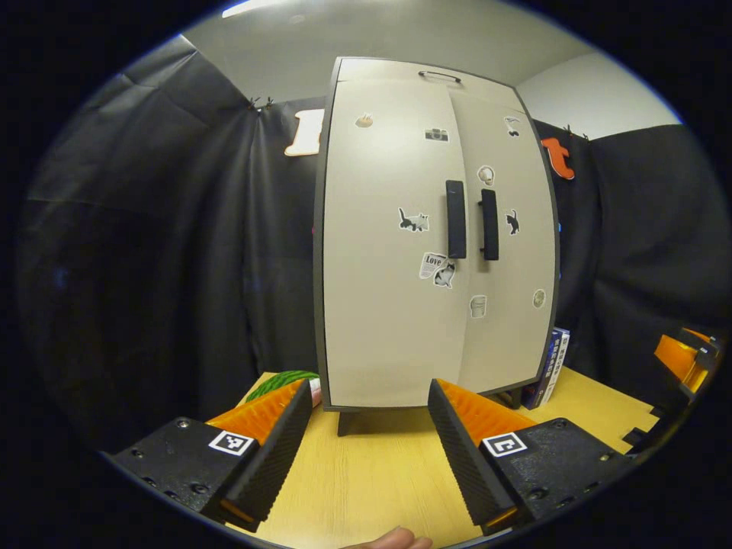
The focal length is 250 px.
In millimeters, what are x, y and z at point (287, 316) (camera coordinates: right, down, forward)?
(-312, 185, 914)

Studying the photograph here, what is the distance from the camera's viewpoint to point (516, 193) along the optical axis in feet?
1.135

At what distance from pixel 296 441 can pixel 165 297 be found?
614mm

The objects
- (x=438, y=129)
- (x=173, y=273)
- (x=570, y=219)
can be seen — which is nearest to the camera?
(x=438, y=129)

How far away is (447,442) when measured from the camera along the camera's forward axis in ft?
0.281

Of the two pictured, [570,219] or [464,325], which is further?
[570,219]

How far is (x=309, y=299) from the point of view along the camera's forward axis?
91.1 centimetres

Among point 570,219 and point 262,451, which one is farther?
point 570,219

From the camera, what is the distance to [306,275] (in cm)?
90.2

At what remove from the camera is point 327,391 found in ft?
1.183

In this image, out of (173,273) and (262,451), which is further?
(173,273)

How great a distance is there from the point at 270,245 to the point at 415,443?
86.7cm

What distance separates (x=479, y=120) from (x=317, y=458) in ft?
2.634

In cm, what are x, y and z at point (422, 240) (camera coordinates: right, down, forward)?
(8.0, -5.5, 33.5)

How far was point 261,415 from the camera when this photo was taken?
9.0 cm

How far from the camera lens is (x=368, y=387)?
14.12 inches

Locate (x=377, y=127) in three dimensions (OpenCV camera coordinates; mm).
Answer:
(16, -263, 320)

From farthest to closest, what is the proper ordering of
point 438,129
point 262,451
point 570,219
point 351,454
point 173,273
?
point 570,219 → point 173,273 → point 351,454 → point 438,129 → point 262,451

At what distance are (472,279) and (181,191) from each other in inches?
29.57

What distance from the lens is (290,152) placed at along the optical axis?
0.850 m

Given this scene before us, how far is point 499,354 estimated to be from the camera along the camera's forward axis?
36.6 centimetres

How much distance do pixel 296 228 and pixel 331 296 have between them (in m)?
0.625

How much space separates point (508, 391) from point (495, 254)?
48.0 centimetres
